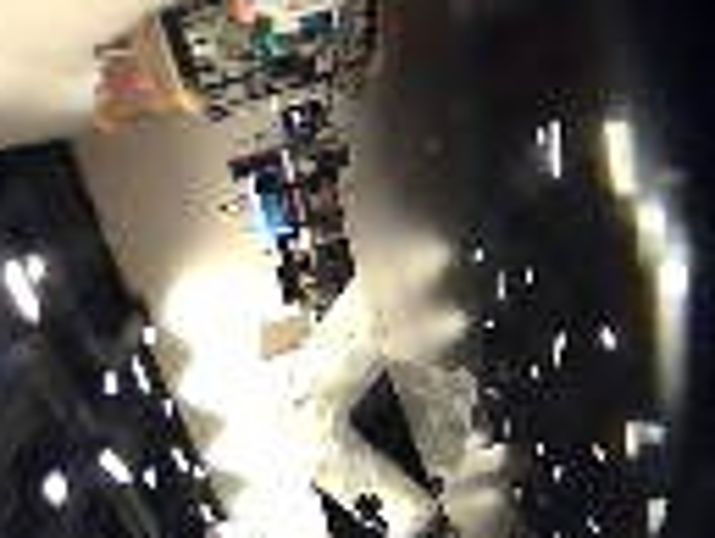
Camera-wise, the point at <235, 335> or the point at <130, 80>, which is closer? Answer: The point at <130, 80>.
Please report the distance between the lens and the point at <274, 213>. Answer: 5.07m.
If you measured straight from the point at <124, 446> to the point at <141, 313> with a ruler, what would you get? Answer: 2.18m.
